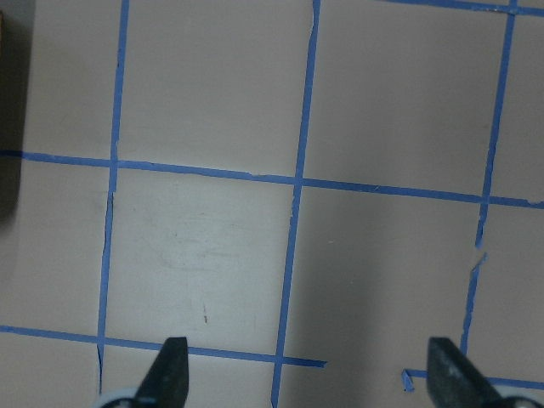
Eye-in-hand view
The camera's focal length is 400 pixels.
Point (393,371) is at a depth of 53.7 cm.
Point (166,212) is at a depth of 51.2 cm.
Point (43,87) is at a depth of 49.3 cm.
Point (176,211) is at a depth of 51.2 cm.
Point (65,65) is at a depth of 48.8 cm.
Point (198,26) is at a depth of 47.9 cm.
